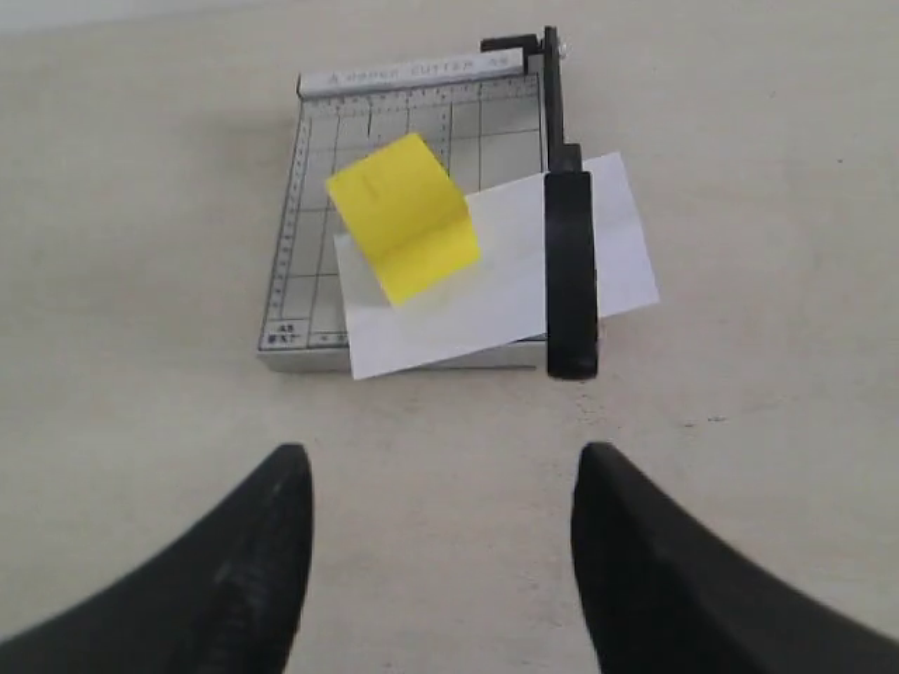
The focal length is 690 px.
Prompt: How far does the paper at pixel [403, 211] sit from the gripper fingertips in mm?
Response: 260 millimeters

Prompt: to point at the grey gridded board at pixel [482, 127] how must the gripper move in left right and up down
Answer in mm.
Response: Right 28 millimeters; up 24 millimeters

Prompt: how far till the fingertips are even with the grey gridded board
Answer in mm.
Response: 374 millimeters

